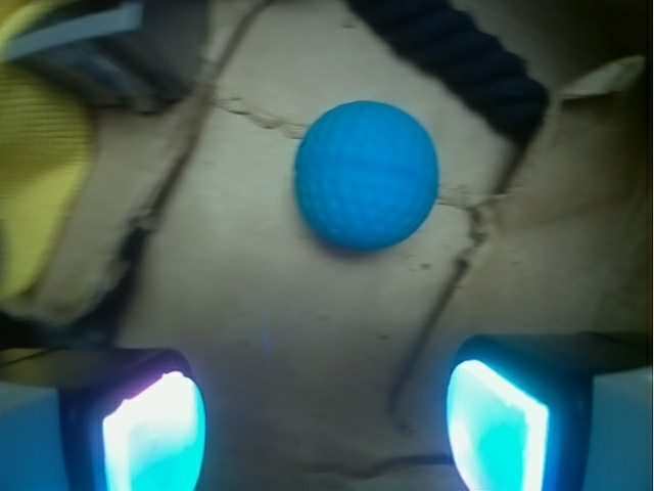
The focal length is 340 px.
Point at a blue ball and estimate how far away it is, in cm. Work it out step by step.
Location: (367, 174)
Edge pixels: (366, 101), (366, 250)
Size in the image = 250 − 101 = 149 px
Actual size ≈ 4.3 cm
Distance = focal length × actual size / size in the image = 340 × 4.3 / 149 = 9.8 cm
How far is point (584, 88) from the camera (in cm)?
8.3
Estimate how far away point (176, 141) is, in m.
0.11
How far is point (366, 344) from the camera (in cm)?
11.3
